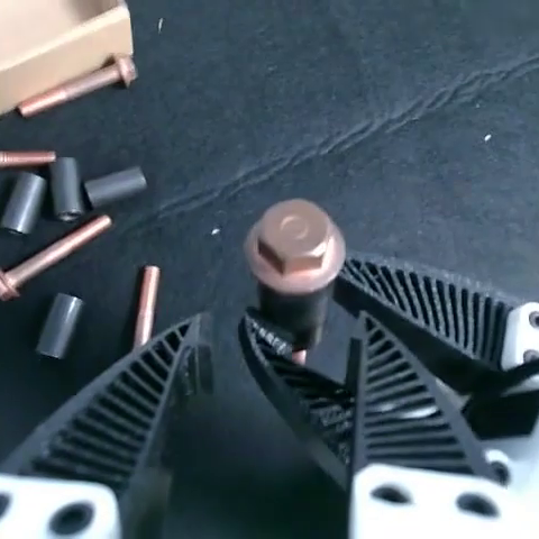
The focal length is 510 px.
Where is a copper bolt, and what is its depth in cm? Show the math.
Position in the image: (122, 72)
Edges: (27, 116), (133, 65)
Span in the image = √((133 − 27)² + (116 − 65)²) = 118 px
Physical span ≈ 7.0 cm
Depth = focal length × physical span / span in the image = 510 × 7.0 / 118 = 30.3 cm
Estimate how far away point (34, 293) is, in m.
0.292
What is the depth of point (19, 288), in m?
0.290
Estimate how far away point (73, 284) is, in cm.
29.6
